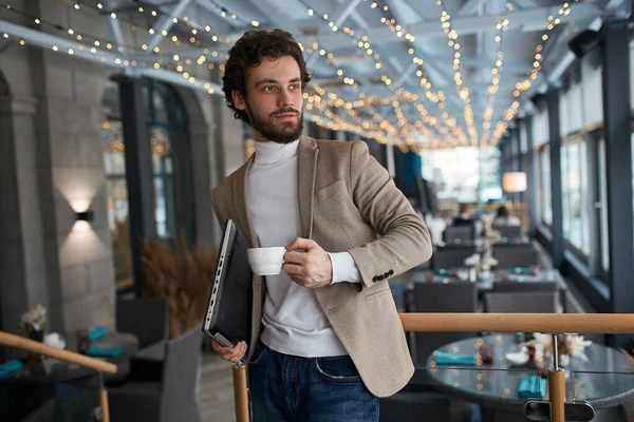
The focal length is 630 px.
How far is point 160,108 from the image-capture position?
29.9 feet

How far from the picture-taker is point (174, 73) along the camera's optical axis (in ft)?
22.9

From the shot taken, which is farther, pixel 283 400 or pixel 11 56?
pixel 11 56

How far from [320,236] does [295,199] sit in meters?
0.12

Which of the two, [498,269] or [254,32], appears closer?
[254,32]

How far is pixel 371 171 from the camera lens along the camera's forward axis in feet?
4.91

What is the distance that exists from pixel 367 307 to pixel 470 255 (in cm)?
599

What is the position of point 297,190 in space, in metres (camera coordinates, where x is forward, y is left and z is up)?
(1.52, 0.05, 0.05)

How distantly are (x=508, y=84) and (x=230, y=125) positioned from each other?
497cm

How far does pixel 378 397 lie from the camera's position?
154cm

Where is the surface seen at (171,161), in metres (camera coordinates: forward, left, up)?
(9.38, 2.16, 0.73)

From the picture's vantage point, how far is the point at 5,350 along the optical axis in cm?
350

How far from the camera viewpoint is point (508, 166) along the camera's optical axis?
2495 centimetres

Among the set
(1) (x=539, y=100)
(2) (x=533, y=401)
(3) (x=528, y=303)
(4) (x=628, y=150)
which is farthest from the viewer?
(1) (x=539, y=100)

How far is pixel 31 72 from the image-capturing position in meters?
6.25

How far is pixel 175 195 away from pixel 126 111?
2.99 metres

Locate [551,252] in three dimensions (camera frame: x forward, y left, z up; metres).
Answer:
(13.06, -4.85, -0.86)

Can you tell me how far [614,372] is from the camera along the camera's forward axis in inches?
66.2

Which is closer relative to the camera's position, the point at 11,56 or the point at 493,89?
the point at 11,56

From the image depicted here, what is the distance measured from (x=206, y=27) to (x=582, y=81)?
19.6ft

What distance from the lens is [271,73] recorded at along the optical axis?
1499 mm

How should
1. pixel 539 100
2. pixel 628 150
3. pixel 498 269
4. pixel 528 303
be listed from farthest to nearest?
1. pixel 539 100
2. pixel 498 269
3. pixel 628 150
4. pixel 528 303

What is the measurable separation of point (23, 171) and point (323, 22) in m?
3.32
